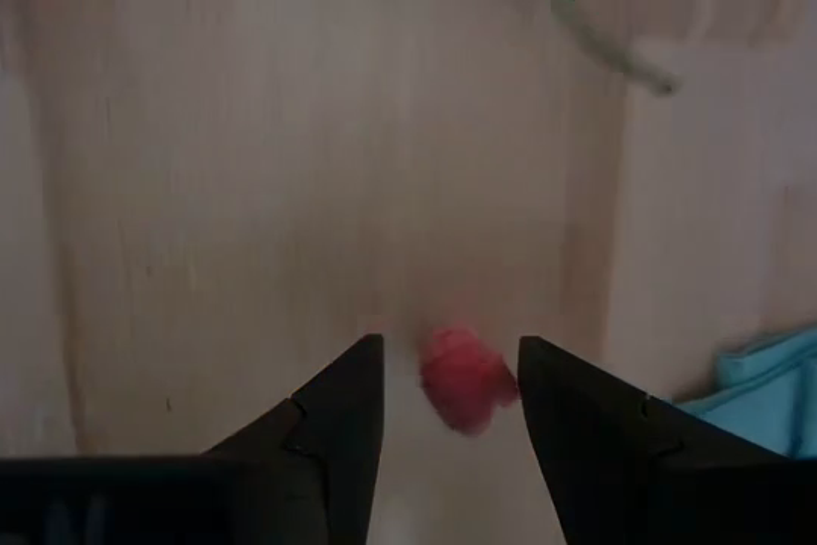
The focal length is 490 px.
how much do we translate the arm in the plane normal to the approach direction to target the light-blue cloth at (814, 401)
(in centimeters)
I'd say 9.9 centimeters right and 2.1 centimeters down.
